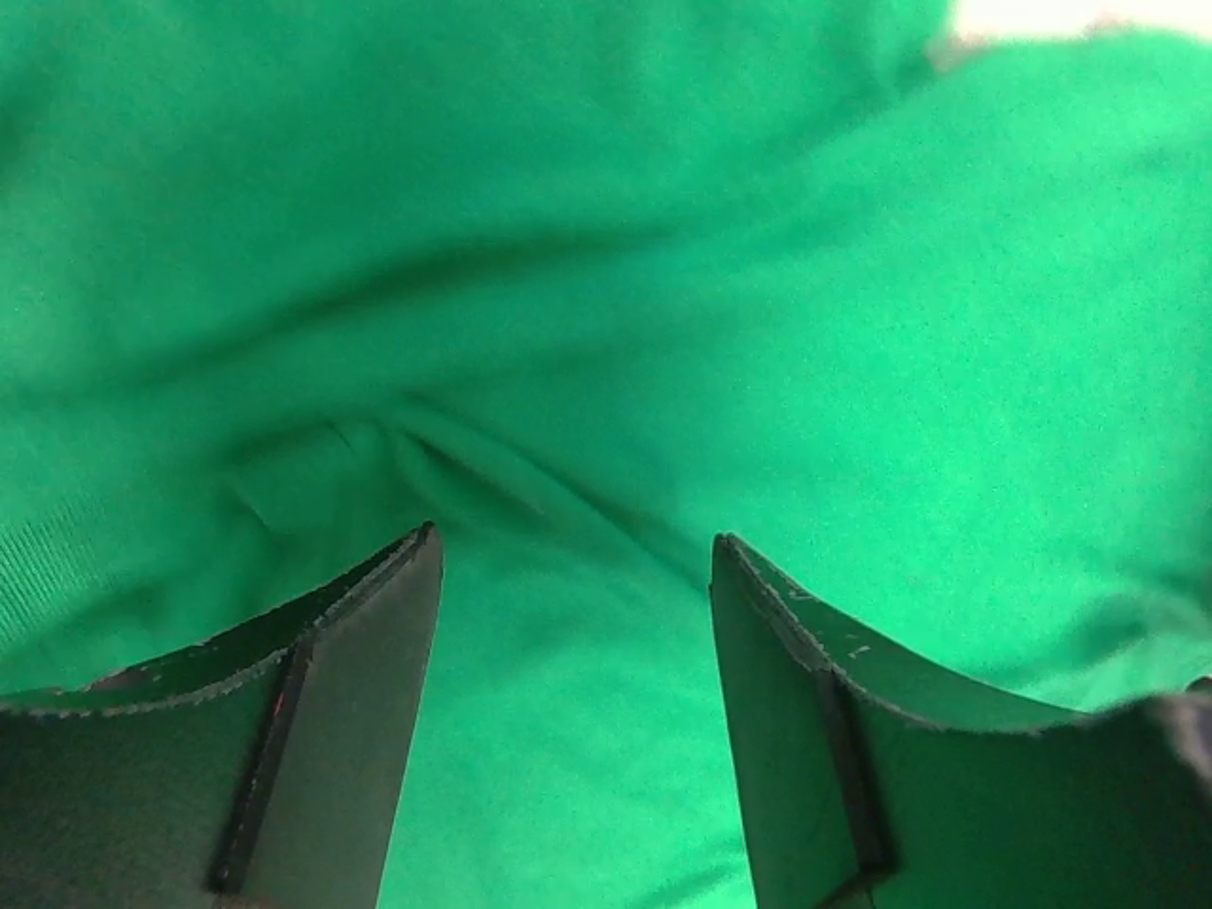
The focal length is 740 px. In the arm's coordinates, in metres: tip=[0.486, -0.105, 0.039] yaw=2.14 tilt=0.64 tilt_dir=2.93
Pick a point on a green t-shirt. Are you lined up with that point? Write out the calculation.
Green t-shirt: at (595, 285)
Going straight down, the gripper lands at: (535, 503)
Error right in the picture: about 0.014 m
Error up in the picture: about 0.048 m
Picture right, in the arm's axes = (cos(yaw), sin(yaw)) = (cos(2.14), sin(2.14)) = (-0.539, 0.842)
Picture up, in the arm's axes = (-sin(yaw), cos(yaw)) = (-0.842, -0.539)
Move = error right * picture right + error up * picture up = 0.014 * (-0.539, 0.842) + 0.048 * (-0.842, -0.539) = (-0.048, -0.014) m
Goal = tip + move = (0.486, -0.105) + (-0.048, -0.014) = (0.438, -0.119) m
Length of the move = sqrt((-0.048)^2 + (-0.014)^2) = 0.050 m
Lined up (within 0.02 m)? 0.050 >= 0.02, so no
